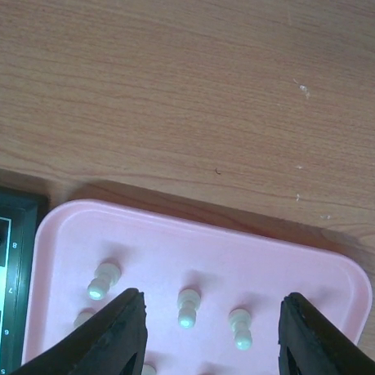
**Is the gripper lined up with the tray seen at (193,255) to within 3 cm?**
nope

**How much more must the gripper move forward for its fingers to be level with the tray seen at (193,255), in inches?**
4.0

